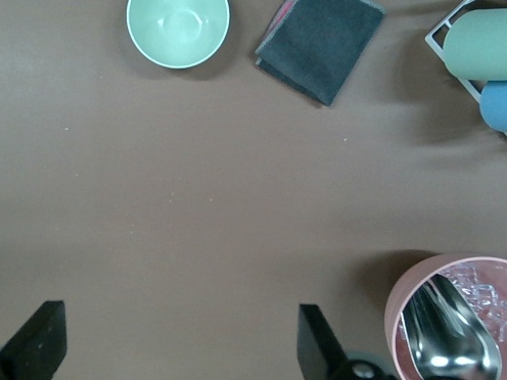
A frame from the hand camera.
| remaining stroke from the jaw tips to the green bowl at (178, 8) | 36.3 cm |
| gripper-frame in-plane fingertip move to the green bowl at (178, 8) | left: 2.7 cm, up: 22.2 cm |
